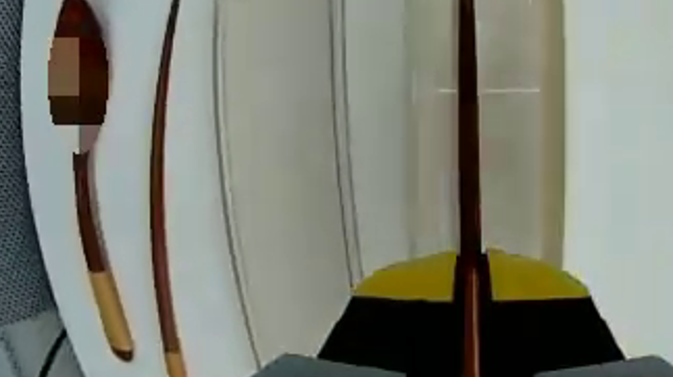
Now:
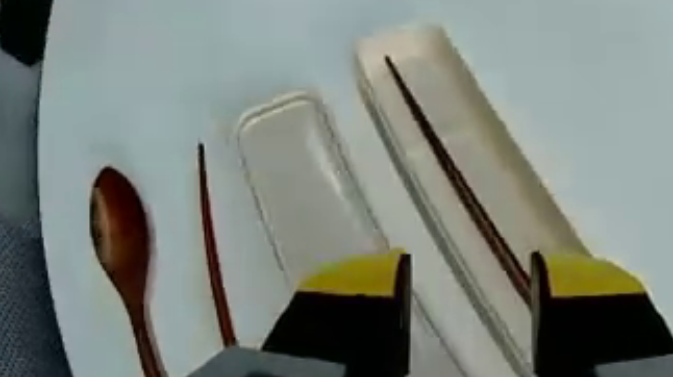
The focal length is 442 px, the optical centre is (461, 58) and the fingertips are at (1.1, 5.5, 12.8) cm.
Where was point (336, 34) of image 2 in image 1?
out of view
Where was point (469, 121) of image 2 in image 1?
[532, 76]
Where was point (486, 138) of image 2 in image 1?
[538, 114]
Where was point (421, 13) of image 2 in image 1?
out of view
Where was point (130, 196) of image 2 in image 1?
[94, 32]
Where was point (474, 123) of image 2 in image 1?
[536, 81]
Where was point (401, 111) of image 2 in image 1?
[445, 23]
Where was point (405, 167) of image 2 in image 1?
[412, 103]
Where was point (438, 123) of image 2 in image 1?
[487, 61]
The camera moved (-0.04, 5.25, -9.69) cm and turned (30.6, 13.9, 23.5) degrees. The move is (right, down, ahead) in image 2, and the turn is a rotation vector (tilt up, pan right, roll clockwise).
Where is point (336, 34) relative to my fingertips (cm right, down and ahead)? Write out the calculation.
Same point in image 1: out of view, so can't triangulate
Depth ≈ 26.9 cm
Right of the camera ≈ -7.8 cm
Down from the camera ≈ -1.5 cm
Offset = (right, down, depth) - fingertips = (-7.8, -1.5, 26.9) - (1.1, 5.5, 12.8) = (-8.9, -7.0, 14.1) cm
Between the fingers? no
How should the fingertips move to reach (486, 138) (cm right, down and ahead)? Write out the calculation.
Same point in image 1: (538, 114)
Lens distortion: small
Without the rotation = (538, 114) rotated by (-30.6, -13.9, -23.5) degrees = (510, 366)
Parallax in y = 366 - 138 = 228 px
Pixels from centre = 366 - 58 = 308 px
Depth = (focal length × move down - pixels from centre × move ahead) / parallax = (442 × 5.25 - 308 × (-9.69)) / 228 = (2320.5 - (-2984.52)) / 228 = 5305.02 / 228 = 23.3 cm
Right of the camera = (x - centre x) × depth / focal length = (486 - 461) × 23.3 / 442 = 1.3 cm
Down from the camera = (y - centre y) × depth / focal length = (138 - 58) × 23.3 / 442 = 4.2 cm
Offset = (right, down, depth) - fingertips = (1.3, 4.2, 23.3) - (1.1, 5.5, 12.8) = (0.2, -1.3, 10.5) cm
Between the fingers? no
